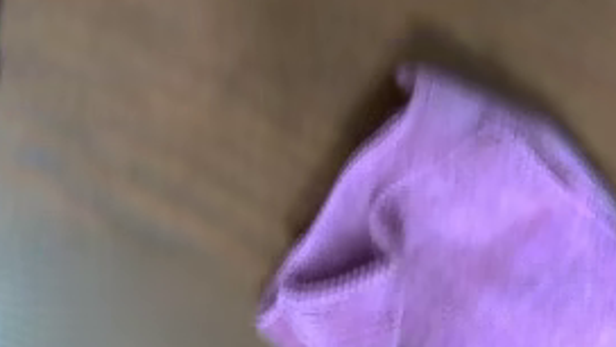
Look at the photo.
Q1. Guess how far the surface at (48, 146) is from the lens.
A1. approx. 28.2cm

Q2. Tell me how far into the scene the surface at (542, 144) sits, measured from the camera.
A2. approx. 29.8cm

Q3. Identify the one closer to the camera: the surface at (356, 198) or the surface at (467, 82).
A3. the surface at (356, 198)

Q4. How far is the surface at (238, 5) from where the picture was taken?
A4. approx. 29.7cm

